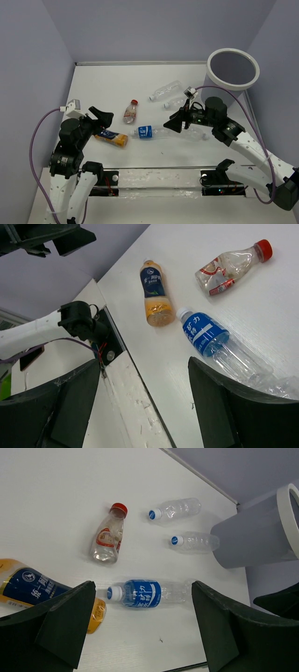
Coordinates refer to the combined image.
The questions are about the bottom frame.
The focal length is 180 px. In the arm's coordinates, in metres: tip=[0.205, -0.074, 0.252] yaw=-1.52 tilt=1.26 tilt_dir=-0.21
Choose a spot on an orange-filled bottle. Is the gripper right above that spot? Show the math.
Orange-filled bottle: at (28, 588)
Going straight down, the gripper lands at: (66, 600)
Gap right in the image ≈ -0.066 m
Gap up in the image ≈ 0.012 m
Image right, in the arm's axes = (cos(yaw), sin(yaw)) = (cos(-1.52), sin(-1.52)) = (0.051, -0.999)
Image up, in the arm's axes = (-sin(yaw), cos(yaw)) = (0.999, 0.051)
Move = gap right · image right + gap up · image up = -0.066 · (0.051, -0.999) + 0.012 · (0.999, 0.051) = (0.009, 0.067) m
New position = tip + move = (0.205, -0.074) + (0.009, 0.067) = (0.214, -0.007) m
Length of the move = √(0.009² + 0.067²) = 0.068 m
Lined up (within 0.02 m)? 0.068 ≥ 0.02, so no
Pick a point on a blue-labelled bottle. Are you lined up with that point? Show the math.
Blue-labelled bottle: at (142, 593)
Going straight down, the gripper lands at: (66, 600)
Gap right in the image ≈ 0.135 m
Gap up in the image ≈ 0.017 m
Image right, in the arm's axes = (cos(yaw), sin(yaw)) = (cos(-1.52), sin(-1.52)) = (0.051, -0.999)
Image up, in the arm's axes = (-sin(yaw), cos(yaw)) = (0.999, 0.051)
Move = gap right · image right + gap up · image up = 0.135 · (0.051, -0.999) + 0.017 · (0.999, 0.051) = (0.024, -0.134) m
New position = tip + move = (0.205, -0.074) + (0.024, -0.134) = (0.229, -0.208) m
Length of the move = √(0.024² + (-0.134)²) = 0.136 m
Lined up (within 0.02 m)? 0.136 ≥ 0.02, so no
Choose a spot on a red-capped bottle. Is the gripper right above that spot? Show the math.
Red-capped bottle: at (108, 537)
Going straight down, the gripper lands at: (66, 600)
Gap right in the image ≈ 0.055 m
Gap up in the image ≈ 0.126 m
Image right, in the arm's axes = (cos(yaw), sin(yaw)) = (cos(-1.52), sin(-1.52)) = (0.051, -0.999)
Image up, in the arm's axes = (-sin(yaw), cos(yaw)) = (0.999, 0.051)
Move = gap right · image right + gap up · image up = 0.055 · (0.051, -0.999) + 0.126 · (0.999, 0.051) = (0.129, -0.049) m
New position = tip + move = (0.205, -0.074) + (0.129, -0.049) = (0.334, -0.123) m
Length of the move = √(0.129² + (-0.049)²) = 0.138 m
Lined up (within 0.02 m)? 0.138 ≥ 0.02, so no
